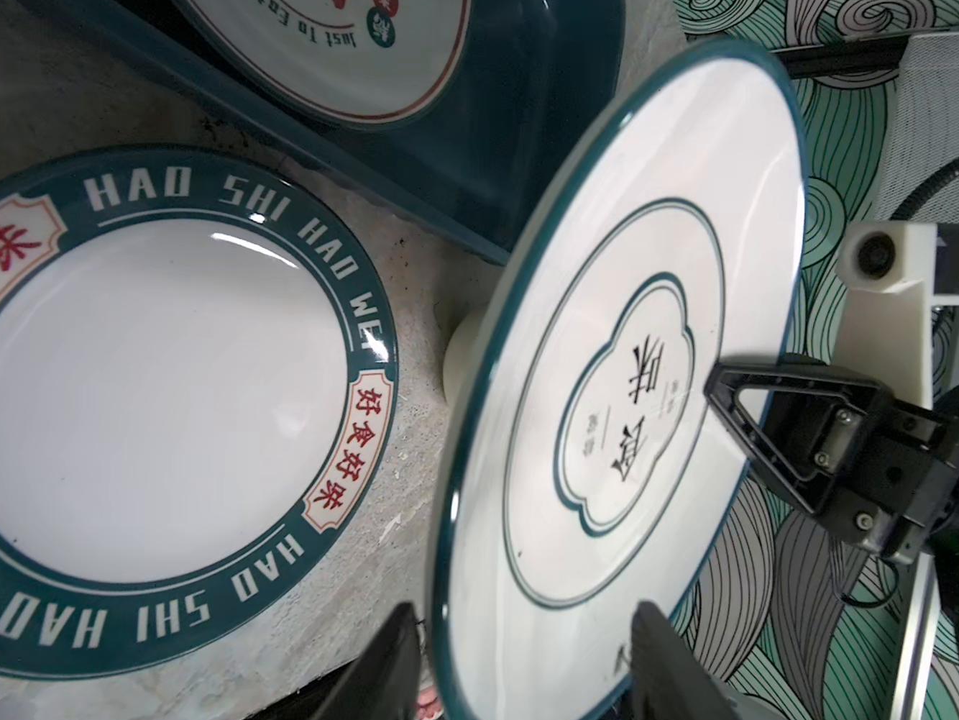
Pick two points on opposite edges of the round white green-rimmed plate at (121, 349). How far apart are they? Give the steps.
True size ≈ 18.5 cm
Opposite edges: (121, 149), (121, 672)
Size in the image = 672 - 149 = 523 px
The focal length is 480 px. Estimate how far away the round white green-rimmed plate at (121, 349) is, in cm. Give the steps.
Depth = focal length · true size / size in the image = 480 · 18.5 / 523 = 17.0 cm
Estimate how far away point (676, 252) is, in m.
0.153
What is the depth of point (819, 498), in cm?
22.2
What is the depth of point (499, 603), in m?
0.120
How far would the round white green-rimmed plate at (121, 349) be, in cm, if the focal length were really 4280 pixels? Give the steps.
Depth = focal length · true size / size in the image = 4280 · 18.5 / 523 = 151.4 cm
